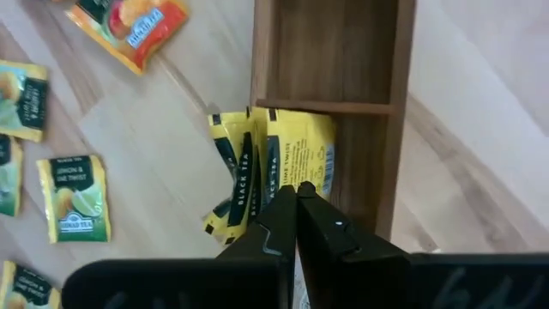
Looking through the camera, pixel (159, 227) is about 230 millimetres away.
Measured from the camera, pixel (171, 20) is 202 millimetres away.
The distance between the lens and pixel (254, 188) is 127 millimetres.
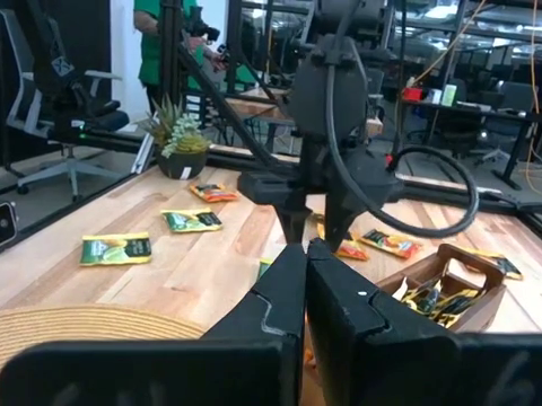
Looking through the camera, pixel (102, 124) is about 854 millimetres away.
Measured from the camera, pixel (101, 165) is 2878 millimetres away.
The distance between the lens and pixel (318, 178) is 372 millimetres.
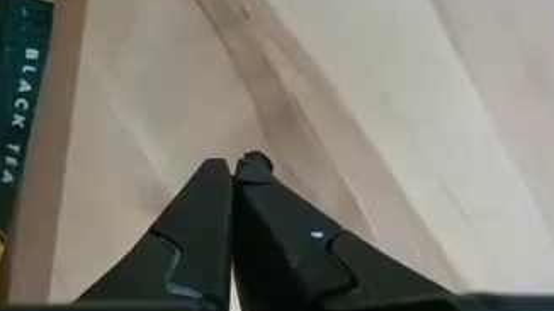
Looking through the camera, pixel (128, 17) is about 142 millimetres away.
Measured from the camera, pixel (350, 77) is 157 millimetres away.
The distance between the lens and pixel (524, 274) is 184 millimetres.
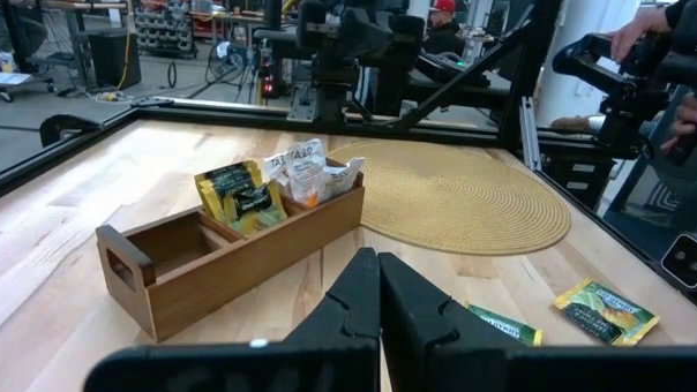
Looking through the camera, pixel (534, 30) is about 656 millimetres away.
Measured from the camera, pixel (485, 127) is 768 millimetres away.
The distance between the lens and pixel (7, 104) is 2551 millimetres.
